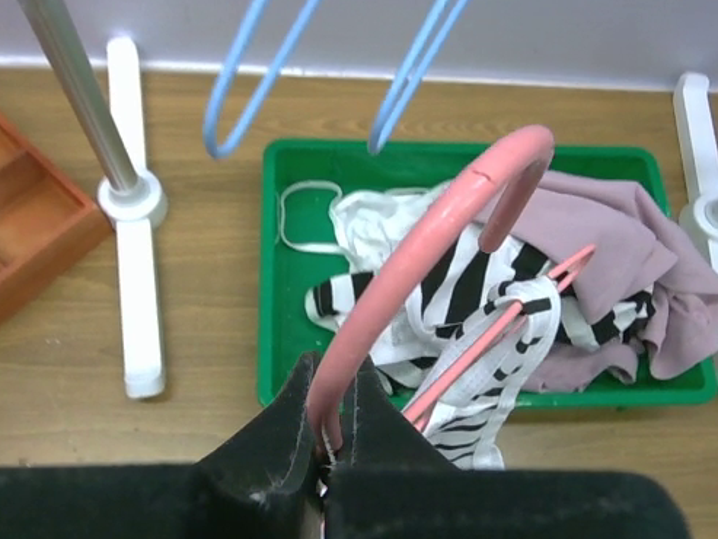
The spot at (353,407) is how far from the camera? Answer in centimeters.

10.3

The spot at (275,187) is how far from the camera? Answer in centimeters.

51.2

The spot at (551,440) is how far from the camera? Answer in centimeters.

49.2

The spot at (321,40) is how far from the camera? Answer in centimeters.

60.4

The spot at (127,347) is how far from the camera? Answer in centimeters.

47.0

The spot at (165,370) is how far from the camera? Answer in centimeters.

48.0

